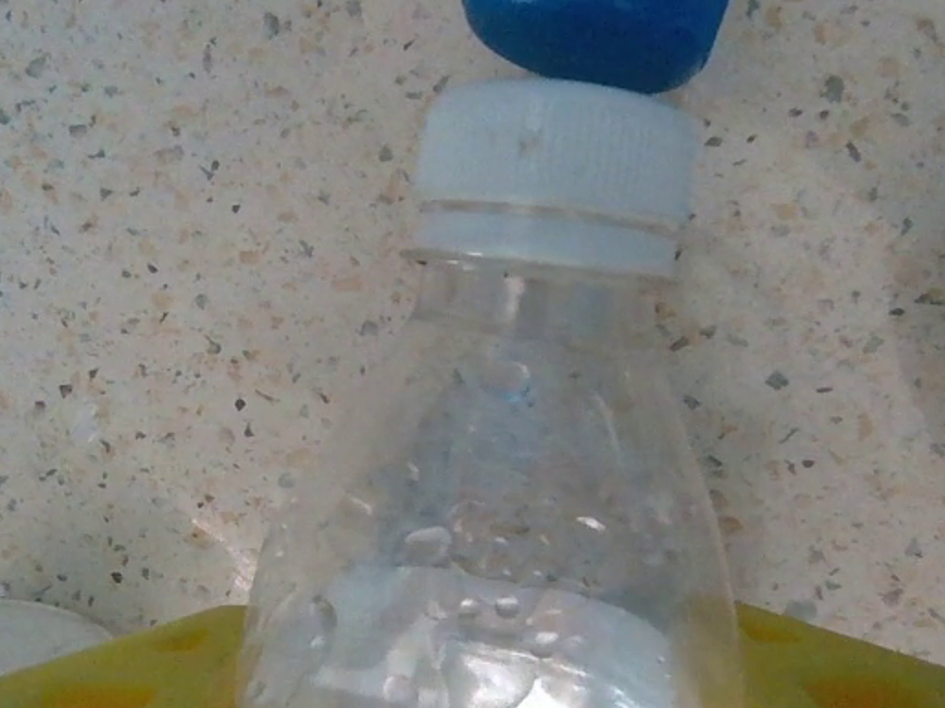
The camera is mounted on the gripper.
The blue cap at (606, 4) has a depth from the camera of 75 millimeters.
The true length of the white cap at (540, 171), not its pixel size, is 31 millimeters.
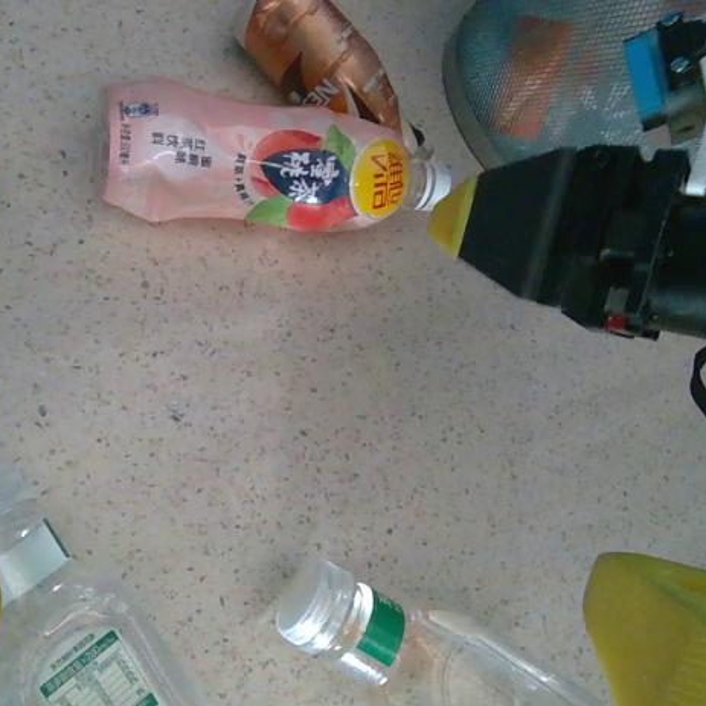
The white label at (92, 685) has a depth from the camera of 203 millimeters.
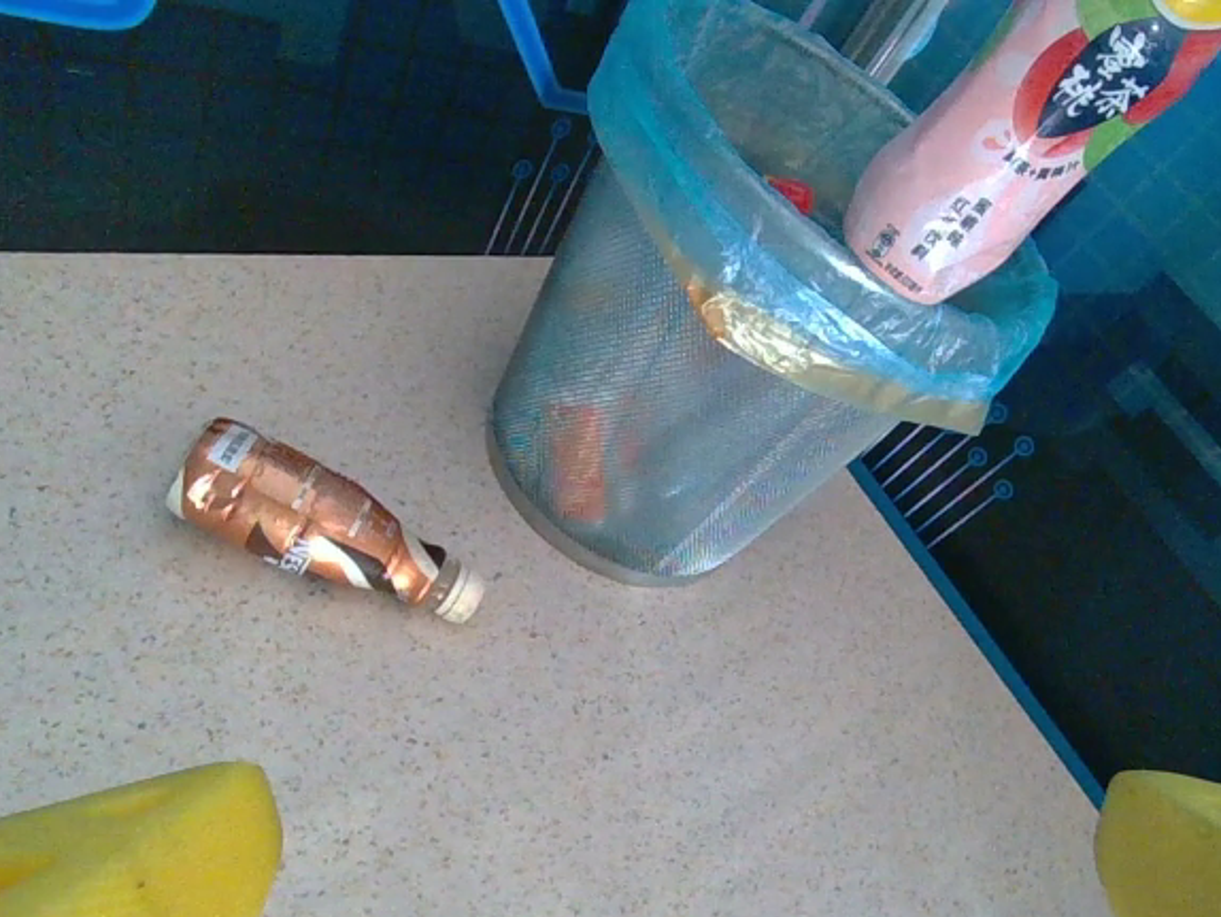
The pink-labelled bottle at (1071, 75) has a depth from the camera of 283 millimeters.
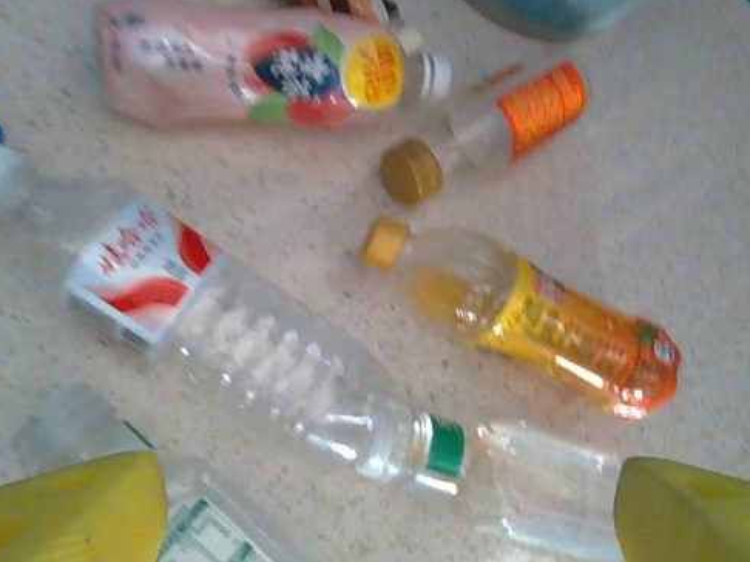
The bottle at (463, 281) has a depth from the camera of 349 millimeters.
